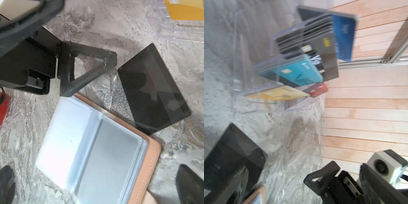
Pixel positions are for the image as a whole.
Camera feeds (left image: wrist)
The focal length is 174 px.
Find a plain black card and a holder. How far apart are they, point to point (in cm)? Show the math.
Plain black card: at (153, 90), depth ≈ 18.1 cm
Holder: at (99, 160), depth ≈ 18.8 cm
Difference in the image plane ≈ 9.0 cm
Depth difference = 18.8 - 18.1 = 0.7 cm
Straight-line distance = sqrt(difference in the image plane^2 + depth difference^2) = sqrt(9.0^2 + 0.7^2) = 9.0 cm
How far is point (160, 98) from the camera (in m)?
0.173
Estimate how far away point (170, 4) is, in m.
0.170
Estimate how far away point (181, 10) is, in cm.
16.8
